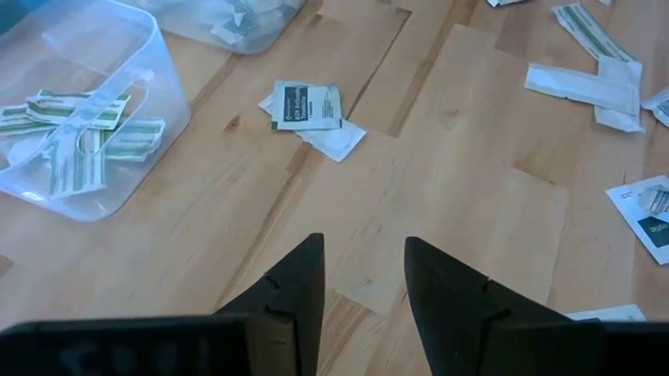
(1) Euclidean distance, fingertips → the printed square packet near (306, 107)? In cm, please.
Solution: Approximately 19.6 cm.
